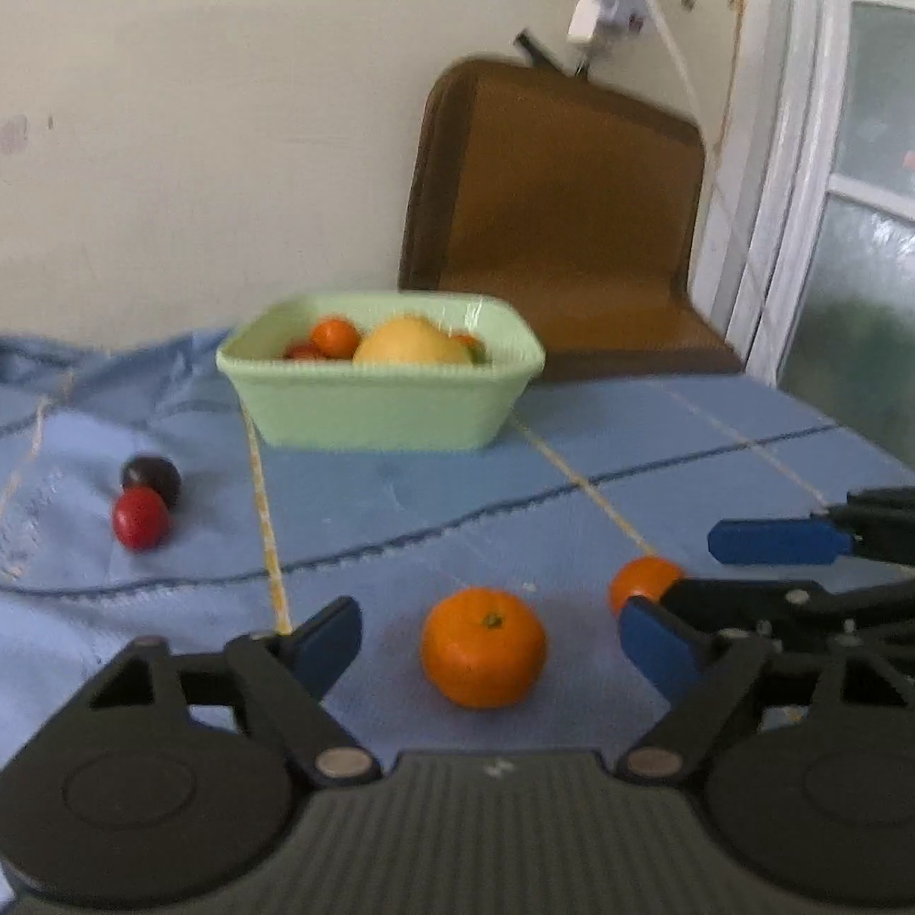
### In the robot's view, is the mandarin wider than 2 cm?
Yes

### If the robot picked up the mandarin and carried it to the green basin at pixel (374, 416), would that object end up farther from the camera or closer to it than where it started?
Farther

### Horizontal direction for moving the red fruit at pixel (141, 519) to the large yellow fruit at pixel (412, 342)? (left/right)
Right

